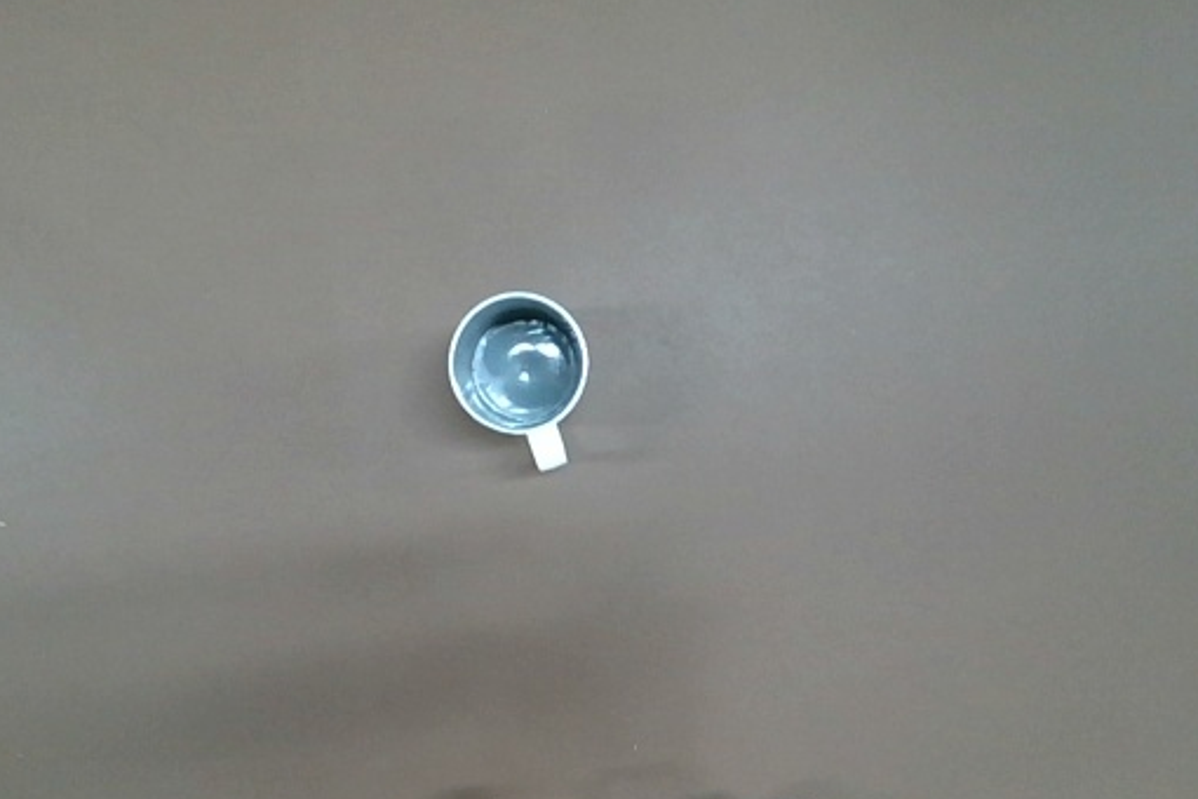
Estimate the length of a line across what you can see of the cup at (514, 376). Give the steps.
True size ≈ 9.2 cm
Edges: (502, 430), (534, 295)
Size in pixels = √((534 - 502)² + (430 - 295)²) = 139 px
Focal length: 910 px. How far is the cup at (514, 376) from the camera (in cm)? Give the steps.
Depth = focal length · true size / size in pixels = 910 · 9.2 / 139 = 60.2 cm
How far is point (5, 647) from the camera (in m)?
0.66
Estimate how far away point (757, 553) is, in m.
0.64
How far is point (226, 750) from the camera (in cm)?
66.2
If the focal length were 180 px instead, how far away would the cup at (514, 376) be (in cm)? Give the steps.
Depth = focal length · true size / size in pixels = 180 · 9.2 / 139 = 11.9 cm
